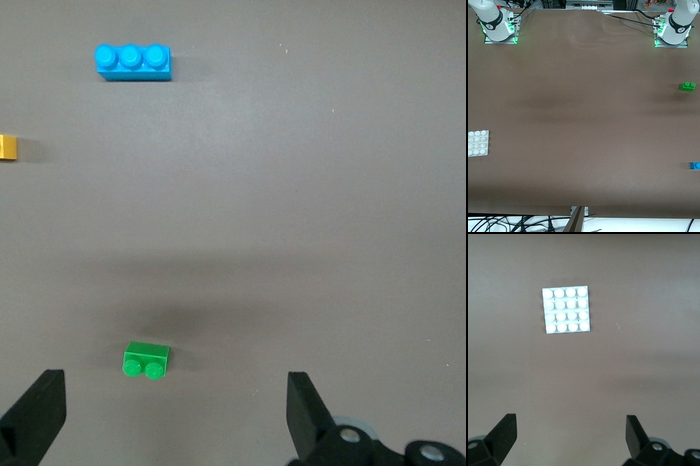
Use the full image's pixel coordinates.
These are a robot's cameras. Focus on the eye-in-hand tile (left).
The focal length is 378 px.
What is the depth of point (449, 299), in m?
0.570
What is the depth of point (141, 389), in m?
0.593
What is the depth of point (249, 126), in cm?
53.0
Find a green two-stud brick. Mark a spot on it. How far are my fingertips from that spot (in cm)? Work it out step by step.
Where the fingertips would meet: pixel (178, 379), depth ≈ 16.4 cm
Green two-stud brick: pixel (147, 360), depth ≈ 53.8 cm
Ahead = object depth − fingertip depth = 53.8 − 16.4 = 37.4 cm
Right of the fingertips ≈ -6.8 cm
Down from the fingertips ≈ 11.4 cm
Straight-line distance = √(ahead² + right² + down²) = √(37.4² + (-6.8)² + 11.4²) = 39.7 cm
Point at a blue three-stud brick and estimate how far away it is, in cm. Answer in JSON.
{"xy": [133, 62], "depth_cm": 46.7}
